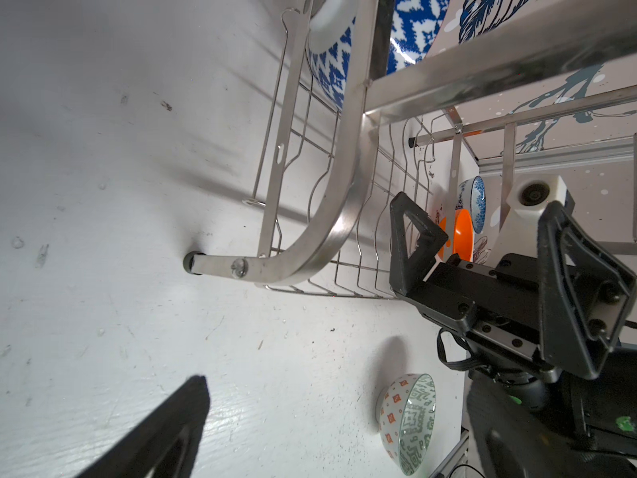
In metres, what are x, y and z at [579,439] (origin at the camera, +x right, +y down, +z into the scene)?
(0.207, 0.148, 0.201)

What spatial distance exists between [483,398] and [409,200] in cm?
14.6

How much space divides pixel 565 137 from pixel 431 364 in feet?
2.039

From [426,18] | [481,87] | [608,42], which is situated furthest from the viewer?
[426,18]

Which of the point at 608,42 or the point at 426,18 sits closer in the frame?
the point at 608,42

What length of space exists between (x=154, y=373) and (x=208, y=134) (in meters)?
0.164

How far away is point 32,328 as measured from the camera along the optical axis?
15.3 centimetres

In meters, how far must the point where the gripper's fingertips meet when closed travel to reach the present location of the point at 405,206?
0.146

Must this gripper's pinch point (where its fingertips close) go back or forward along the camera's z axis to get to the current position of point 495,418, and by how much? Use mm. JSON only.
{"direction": "back", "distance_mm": 18}

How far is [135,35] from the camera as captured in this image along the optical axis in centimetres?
17.7

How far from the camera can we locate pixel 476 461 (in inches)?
28.45

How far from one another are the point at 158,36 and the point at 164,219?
115 millimetres

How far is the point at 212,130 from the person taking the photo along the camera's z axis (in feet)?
0.699

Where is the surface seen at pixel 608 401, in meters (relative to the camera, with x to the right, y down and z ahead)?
(0.203, 0.106, 0.175)

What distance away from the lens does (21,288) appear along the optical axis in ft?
0.490

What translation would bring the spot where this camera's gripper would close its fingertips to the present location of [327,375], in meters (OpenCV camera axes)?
(0.006, 0.099, 0.221)

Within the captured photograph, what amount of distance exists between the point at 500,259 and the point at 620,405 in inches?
4.55

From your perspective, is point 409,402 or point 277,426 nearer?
point 277,426

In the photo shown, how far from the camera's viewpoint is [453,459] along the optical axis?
648 mm

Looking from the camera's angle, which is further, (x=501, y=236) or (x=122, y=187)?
(x=501, y=236)

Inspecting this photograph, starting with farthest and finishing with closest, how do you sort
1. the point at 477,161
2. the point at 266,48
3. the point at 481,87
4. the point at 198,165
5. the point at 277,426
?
the point at 477,161, the point at 277,426, the point at 266,48, the point at 198,165, the point at 481,87

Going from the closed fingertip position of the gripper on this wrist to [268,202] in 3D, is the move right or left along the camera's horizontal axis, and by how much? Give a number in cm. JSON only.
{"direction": "left", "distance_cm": 3.4}

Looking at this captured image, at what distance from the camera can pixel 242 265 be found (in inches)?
5.59

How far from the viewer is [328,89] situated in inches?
7.74

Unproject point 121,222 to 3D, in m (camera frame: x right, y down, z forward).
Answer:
(-0.122, -0.010, 0.176)

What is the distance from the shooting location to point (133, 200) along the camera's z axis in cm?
18.0

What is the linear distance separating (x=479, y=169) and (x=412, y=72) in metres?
0.870
